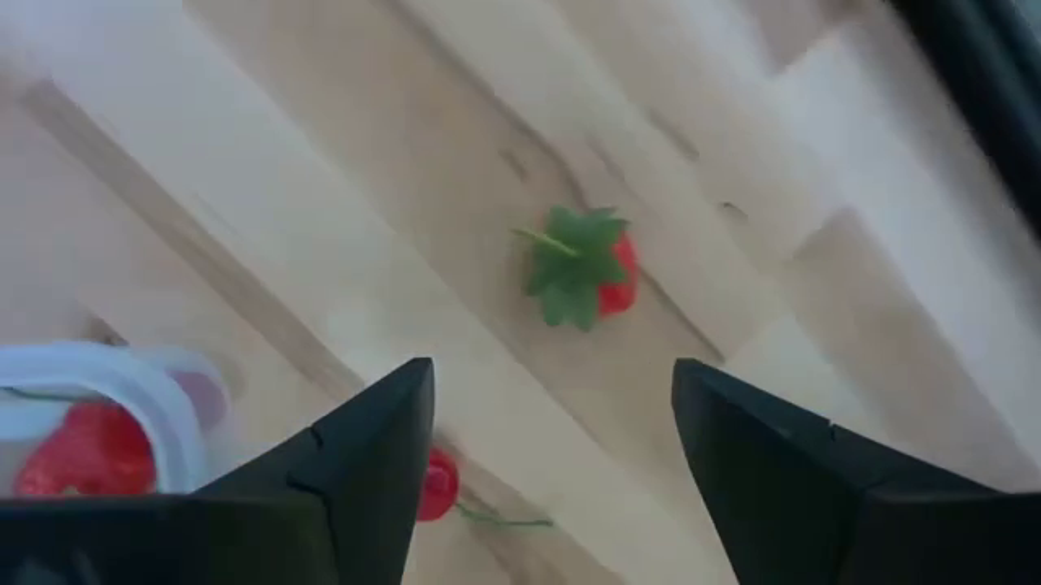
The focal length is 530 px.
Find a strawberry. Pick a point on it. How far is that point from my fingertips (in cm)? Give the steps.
Where the fingertips would meet: at (572, 384), depth ≈ 10.9 cm
Strawberry: at (583, 278), depth ≈ 18.9 cm
Ahead = object depth − fingertip depth = 18.9 − 10.9 = 8.0 cm
Right of the fingertips ≈ 1.2 cm
Down from the fingertips ≈ -2.4 cm
Distance = √(ahead² + right² + down²) = √(8.0² + 1.2² + (-2.4)²) = 8.4 cm
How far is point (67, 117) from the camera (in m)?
0.160
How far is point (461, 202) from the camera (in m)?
0.180
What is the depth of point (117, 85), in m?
0.161
